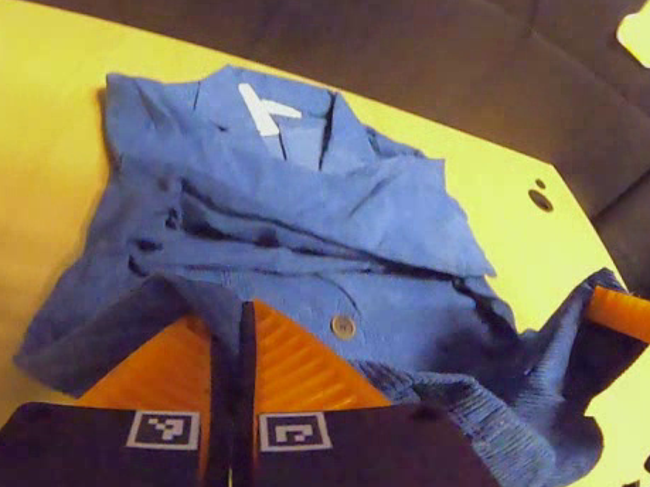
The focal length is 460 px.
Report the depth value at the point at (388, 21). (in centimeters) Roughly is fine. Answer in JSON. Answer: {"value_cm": 52}
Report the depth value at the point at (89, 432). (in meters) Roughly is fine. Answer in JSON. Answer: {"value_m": 0.07}
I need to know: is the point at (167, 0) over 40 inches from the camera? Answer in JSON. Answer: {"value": false}
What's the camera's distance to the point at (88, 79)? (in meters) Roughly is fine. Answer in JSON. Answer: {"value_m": 0.41}
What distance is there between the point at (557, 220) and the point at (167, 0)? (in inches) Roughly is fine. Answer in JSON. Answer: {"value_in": 26}
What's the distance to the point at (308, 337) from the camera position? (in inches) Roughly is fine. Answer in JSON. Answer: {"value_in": 5}
